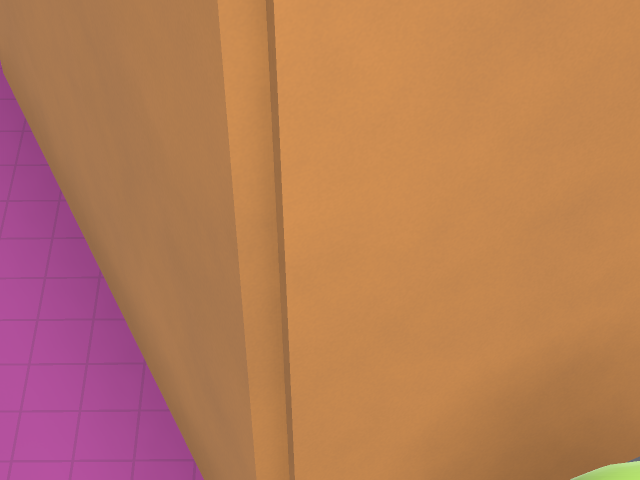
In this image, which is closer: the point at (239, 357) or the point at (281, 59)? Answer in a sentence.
The nearer to the camera, of the point at (239, 357) and the point at (281, 59), is the point at (281, 59).

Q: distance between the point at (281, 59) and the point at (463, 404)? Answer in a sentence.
The vector from the point at (281, 59) to the point at (463, 404) has a length of 0.136 meters.

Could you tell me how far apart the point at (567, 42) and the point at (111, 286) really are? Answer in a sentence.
The estimated distance from the point at (111, 286) to the point at (567, 42) is 0.226 meters.

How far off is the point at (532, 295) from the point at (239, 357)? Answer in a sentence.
The point at (239, 357) and the point at (532, 295) sit about 0.072 meters from each other.

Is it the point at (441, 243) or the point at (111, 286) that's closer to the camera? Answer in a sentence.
Of the point at (441, 243) and the point at (111, 286), the lower depth value goes to the point at (441, 243).

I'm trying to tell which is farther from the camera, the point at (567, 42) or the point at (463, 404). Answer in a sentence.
Between the point at (567, 42) and the point at (463, 404), the object deeper in the scene is the point at (463, 404).

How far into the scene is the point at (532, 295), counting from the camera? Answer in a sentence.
The image puts the point at (532, 295) at a depth of 0.323 meters.

